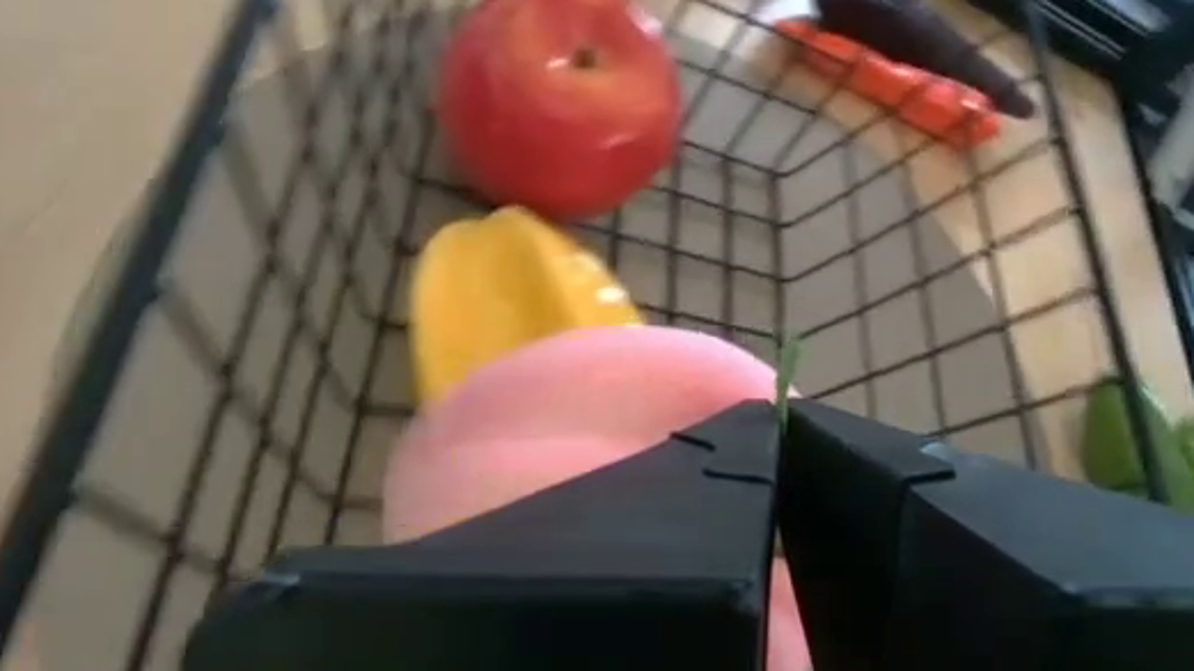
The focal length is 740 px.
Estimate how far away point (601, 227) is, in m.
0.30
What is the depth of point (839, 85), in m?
0.42
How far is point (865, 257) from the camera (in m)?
0.36
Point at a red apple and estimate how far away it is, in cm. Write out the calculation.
Location: (558, 104)
Opposite edges: (438, 97), (679, 97)
Size in pixels = 679 - 438 = 241 px
Actual size ~ 7.7 cm
Depth = focal length * actual size / size in pixels = 740 * 7.7 / 241 = 23.6 cm
